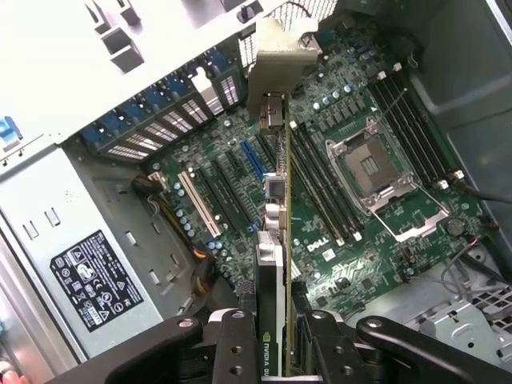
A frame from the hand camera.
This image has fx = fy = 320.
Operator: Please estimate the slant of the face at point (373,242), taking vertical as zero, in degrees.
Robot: 89
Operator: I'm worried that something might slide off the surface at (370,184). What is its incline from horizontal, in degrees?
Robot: 3
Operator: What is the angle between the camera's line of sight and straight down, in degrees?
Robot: 3
